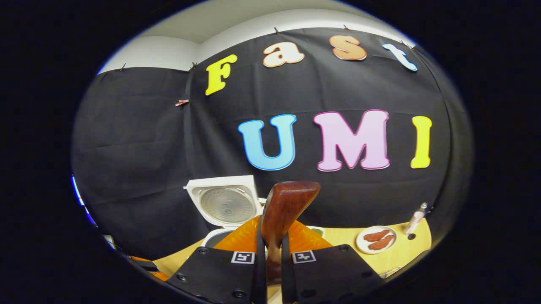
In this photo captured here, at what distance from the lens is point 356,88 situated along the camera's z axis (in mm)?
481

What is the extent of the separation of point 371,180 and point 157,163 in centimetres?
143.5

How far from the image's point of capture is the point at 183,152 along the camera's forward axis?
0.928 metres

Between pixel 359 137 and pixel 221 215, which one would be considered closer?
pixel 221 215

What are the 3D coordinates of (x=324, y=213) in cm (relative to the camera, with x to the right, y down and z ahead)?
(28.8, 36.6, 64.3)

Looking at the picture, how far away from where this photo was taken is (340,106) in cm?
53.3

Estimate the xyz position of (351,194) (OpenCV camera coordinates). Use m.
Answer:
(0.398, 0.224, 0.574)

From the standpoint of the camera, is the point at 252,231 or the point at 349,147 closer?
the point at 252,231

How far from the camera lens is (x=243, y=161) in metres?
0.805

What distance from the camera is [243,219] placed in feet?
1.426

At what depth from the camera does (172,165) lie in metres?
0.902

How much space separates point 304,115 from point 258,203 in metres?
0.477

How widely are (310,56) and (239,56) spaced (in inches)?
18.48

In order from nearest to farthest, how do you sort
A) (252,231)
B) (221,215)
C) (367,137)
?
(252,231) < (221,215) < (367,137)

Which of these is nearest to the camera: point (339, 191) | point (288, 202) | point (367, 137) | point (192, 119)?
point (288, 202)

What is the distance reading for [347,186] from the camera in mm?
578

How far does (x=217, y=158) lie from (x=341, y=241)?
878 millimetres

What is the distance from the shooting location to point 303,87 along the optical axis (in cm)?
57.9

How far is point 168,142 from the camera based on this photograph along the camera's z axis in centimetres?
85.6

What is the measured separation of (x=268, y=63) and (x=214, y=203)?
32.11 inches

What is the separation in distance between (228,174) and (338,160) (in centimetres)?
64.9

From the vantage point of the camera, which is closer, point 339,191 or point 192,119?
point 339,191

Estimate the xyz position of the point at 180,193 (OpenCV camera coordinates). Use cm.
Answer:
(-80.8, 38.5, 95.6)
